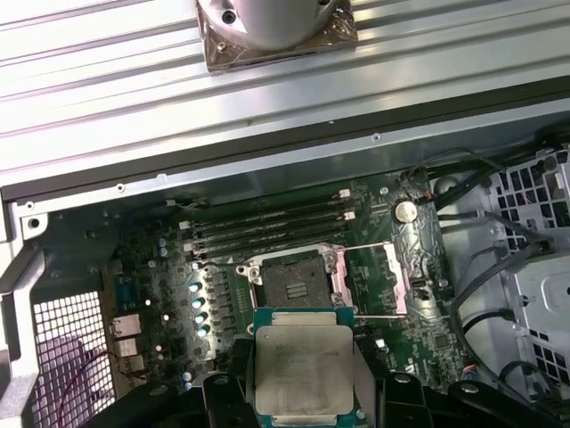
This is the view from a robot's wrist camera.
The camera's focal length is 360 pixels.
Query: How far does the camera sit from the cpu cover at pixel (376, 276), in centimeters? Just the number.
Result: 32.7
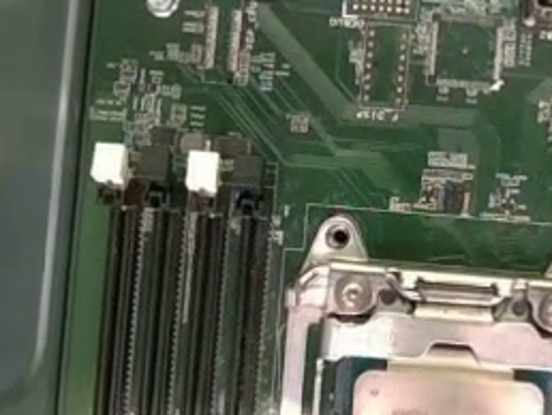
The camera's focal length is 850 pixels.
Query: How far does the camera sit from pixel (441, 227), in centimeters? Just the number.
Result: 19.5
